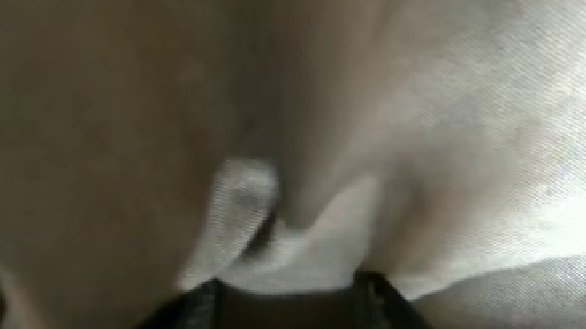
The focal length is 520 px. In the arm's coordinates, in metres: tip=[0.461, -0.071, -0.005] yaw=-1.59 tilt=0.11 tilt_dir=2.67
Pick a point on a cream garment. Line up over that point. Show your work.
Cream garment: pixel (431, 24)
Spot straight below the gripper: (283, 284)
Gap right in the picture ≈ 0.020 m
Gap up in the picture ≈ 0.049 m
Picture right, in the arm's axes = (cos(yaw), sin(yaw)) = (cos(-1.59), sin(-1.59)) = (-0.019, -1.000)
Picture up, in the arm's axes = (-sin(yaw), cos(yaw)) = (1.000, -0.019)
Move = gap right * picture right + gap up * picture up = 0.020 * (-0.019, -1.000) + 0.049 * (1.000, -0.019) = (0.049, -0.021) m
New position = tip + move = (0.461, -0.071) + (0.049, -0.021) = (0.510, -0.092) m
Distance to move = sqrt(0.049^2 + (-0.021)^2) = 0.053 m
Lined up to begin with (within 0.02 m)? 0.053 >= 0.02, so no
